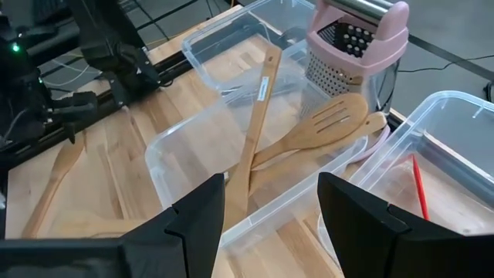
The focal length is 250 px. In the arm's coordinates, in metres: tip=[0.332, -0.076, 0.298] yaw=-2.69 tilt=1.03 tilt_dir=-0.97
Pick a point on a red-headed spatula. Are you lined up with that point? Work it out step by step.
Red-headed spatula: at (418, 188)
Spot straight below the gripper: below the picture
Offset right in the picture ~ 0.172 m
Offset up in the picture ~ 0.114 m
Picture right, in the arm's axes = (cos(yaw), sin(yaw)) = (cos(-2.69), sin(-2.69)) = (-0.900, -0.436)
Picture up, in the arm's axes = (-sin(yaw), cos(yaw)) = (0.436, -0.900)
Move = offset right * picture right + offset up * picture up = 0.172 * (-0.900, -0.436) + 0.114 * (0.436, -0.900) = (-0.105, -0.178) m
Goal = tip + move = (0.332, -0.076) + (-0.105, -0.178) = (0.227, -0.254) m
Length of the move = sqrt((-0.105)**2 + (-0.178)**2) = 0.207 m
Lined up (within 0.02 m)? 0.207 >= 0.02, so no
